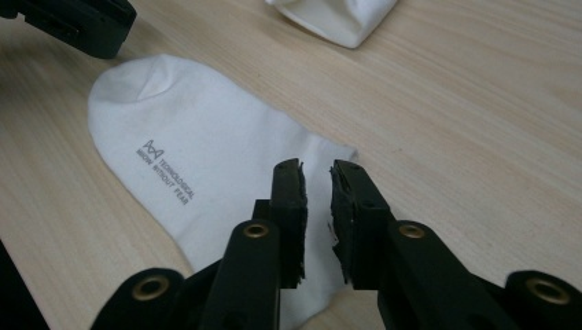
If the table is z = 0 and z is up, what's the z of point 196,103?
Its height is 0.0 cm.

